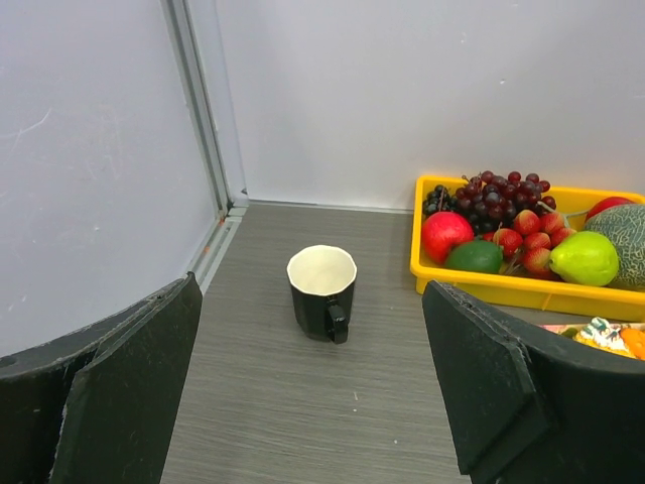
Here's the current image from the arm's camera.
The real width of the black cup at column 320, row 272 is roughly 72 millimeters.
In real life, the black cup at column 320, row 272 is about 120 millimeters long.
